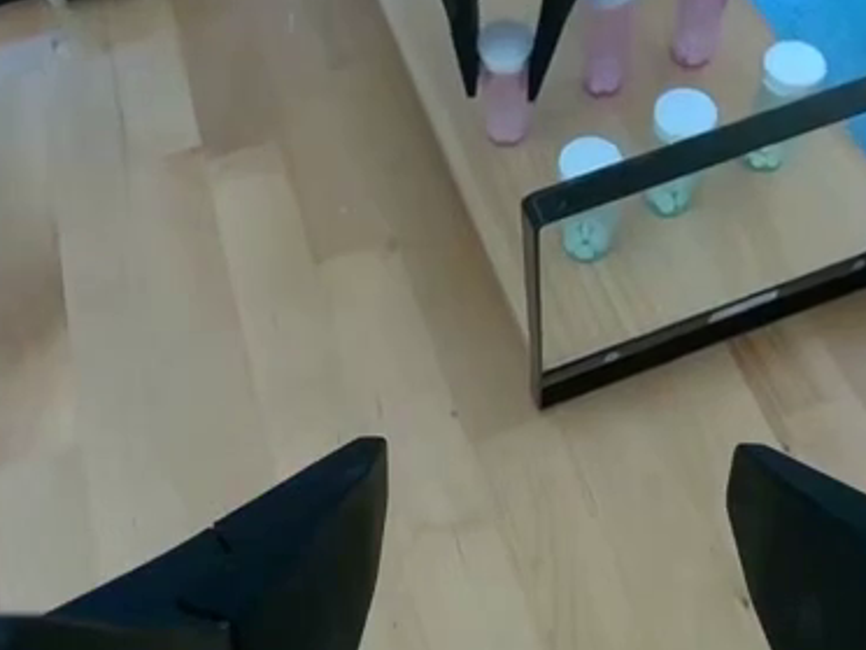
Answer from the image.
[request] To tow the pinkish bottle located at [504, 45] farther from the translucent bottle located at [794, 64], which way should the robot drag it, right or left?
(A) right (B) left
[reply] B
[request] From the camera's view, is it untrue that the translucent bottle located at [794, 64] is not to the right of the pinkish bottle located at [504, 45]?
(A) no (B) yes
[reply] B
